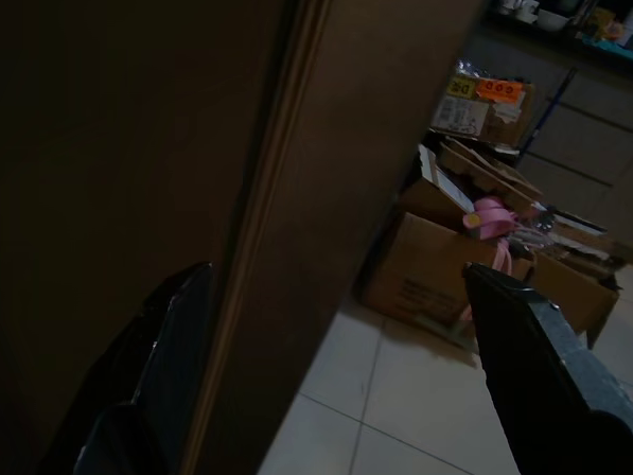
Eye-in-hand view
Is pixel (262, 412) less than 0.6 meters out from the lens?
Yes.
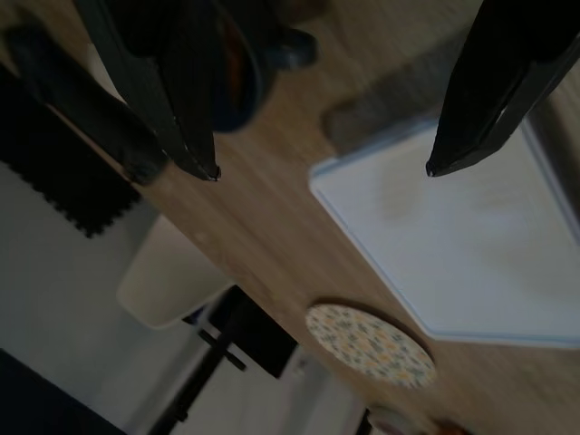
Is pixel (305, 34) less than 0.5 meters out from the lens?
Yes.
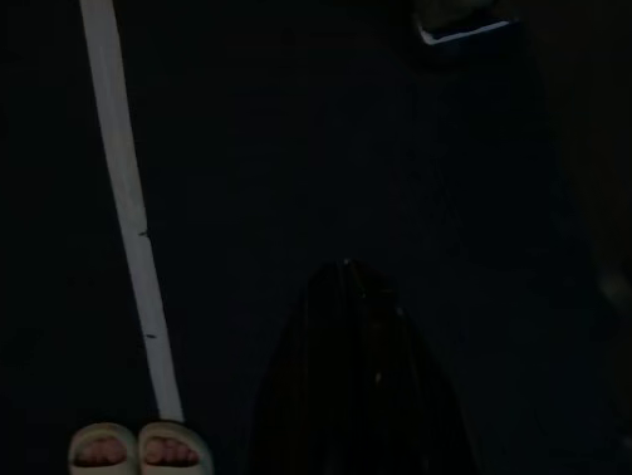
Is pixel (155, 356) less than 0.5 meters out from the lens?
No.
